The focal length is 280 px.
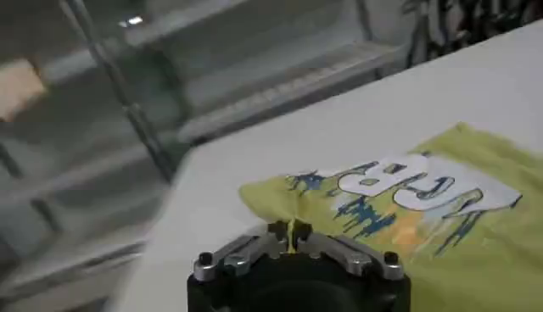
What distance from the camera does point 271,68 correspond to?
1.339m

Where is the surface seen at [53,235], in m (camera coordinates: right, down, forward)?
(-1.188, 0.411, 1.503)

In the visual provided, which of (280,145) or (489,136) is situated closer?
(489,136)

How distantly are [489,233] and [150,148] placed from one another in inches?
37.56

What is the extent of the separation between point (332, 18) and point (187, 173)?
3.570 ft

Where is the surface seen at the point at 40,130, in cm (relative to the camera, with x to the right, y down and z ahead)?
(-111.9, -13.7, 133.8)

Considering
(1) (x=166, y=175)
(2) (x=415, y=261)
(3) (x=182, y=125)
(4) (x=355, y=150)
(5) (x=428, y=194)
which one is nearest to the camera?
(2) (x=415, y=261)

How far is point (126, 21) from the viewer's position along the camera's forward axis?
117.8 centimetres

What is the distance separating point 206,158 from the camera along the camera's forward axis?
22.17 inches

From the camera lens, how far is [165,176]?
1.031 metres

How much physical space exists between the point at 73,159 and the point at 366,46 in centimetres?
141.5

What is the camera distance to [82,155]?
1300mm

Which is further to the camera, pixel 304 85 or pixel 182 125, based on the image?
pixel 182 125

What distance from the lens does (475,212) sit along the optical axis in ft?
0.752

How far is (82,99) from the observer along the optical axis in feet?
4.254

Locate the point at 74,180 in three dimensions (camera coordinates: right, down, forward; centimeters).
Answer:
(-78.1, 8.2, 109.5)

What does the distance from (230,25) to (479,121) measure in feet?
3.788

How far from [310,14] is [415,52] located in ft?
1.728

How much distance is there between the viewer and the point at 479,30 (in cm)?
107.5

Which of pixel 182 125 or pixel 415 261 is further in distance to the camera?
pixel 182 125

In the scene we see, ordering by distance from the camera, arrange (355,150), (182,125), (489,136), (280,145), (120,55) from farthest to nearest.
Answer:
(182,125), (120,55), (280,145), (355,150), (489,136)

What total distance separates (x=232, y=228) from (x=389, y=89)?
15.84 inches

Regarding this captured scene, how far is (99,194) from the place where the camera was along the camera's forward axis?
55.83 inches
